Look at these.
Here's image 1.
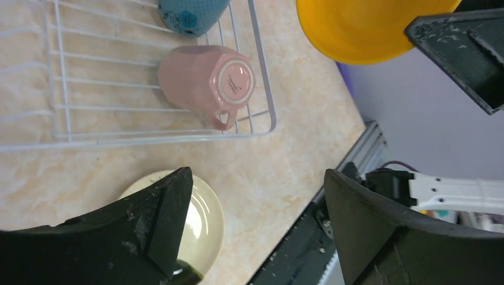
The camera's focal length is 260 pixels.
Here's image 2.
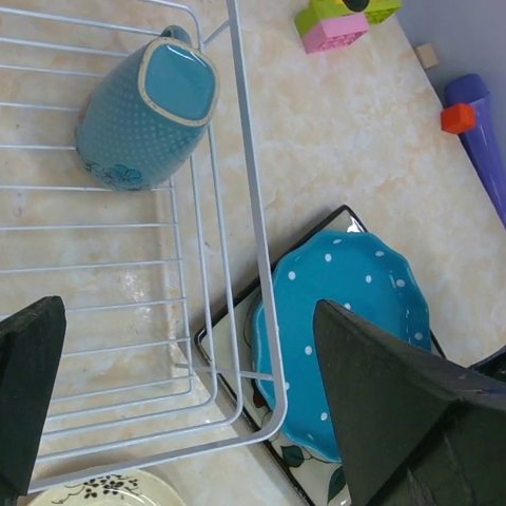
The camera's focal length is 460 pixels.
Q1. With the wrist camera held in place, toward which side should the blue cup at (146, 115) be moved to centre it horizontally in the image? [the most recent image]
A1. right

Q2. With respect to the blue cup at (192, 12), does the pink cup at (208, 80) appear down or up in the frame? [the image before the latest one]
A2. down

